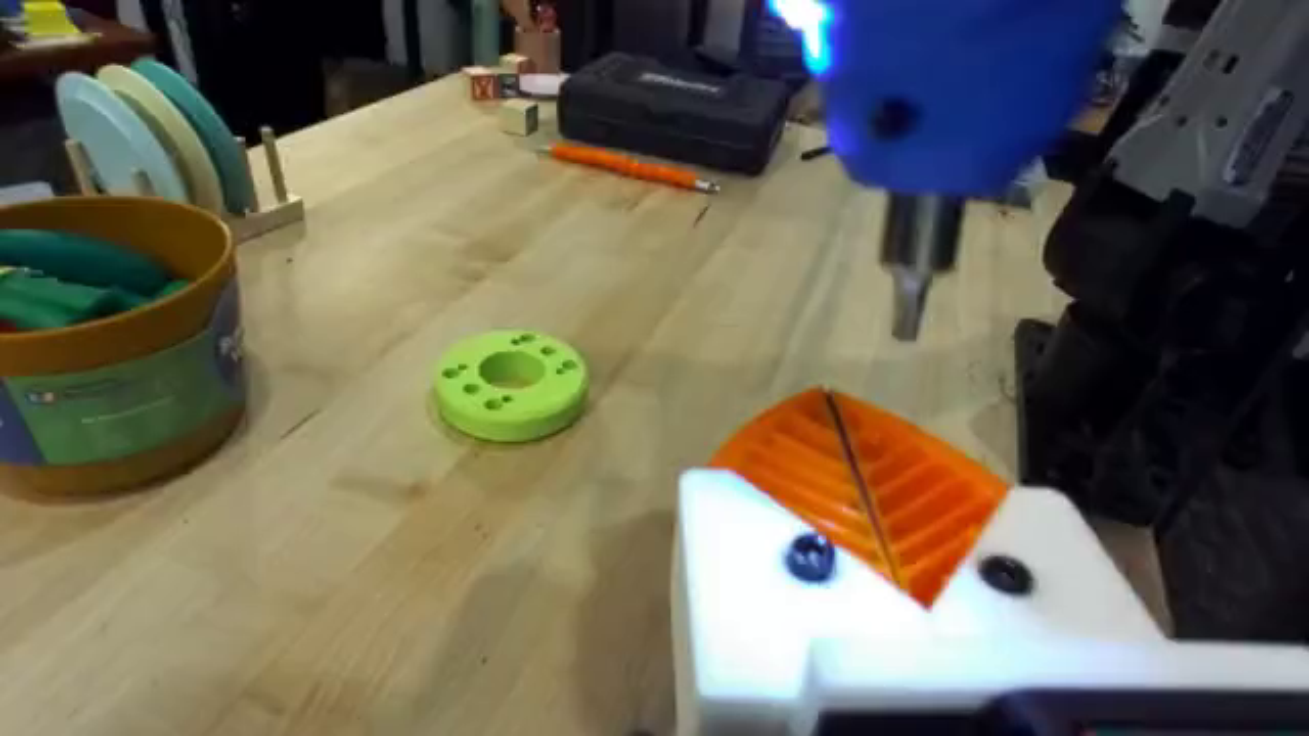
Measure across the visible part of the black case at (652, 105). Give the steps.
Actual size ≈ 23.1 cm
Edges: (563, 88), (779, 131)
Size in the image = √((779 - 563)² + (131 - 88)²) = 220 px
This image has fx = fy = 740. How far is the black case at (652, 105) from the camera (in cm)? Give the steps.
Distance from the camera = focal length · actual size / size in the image = 740 · 23.1 / 220 = 77.7 cm
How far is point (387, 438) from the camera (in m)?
0.405
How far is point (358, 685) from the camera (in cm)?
29.0
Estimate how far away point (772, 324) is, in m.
0.540
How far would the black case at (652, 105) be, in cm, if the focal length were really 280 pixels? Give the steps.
Distance from the camera = focal length · actual size / size in the image = 280 · 23.1 / 220 = 29.4 cm
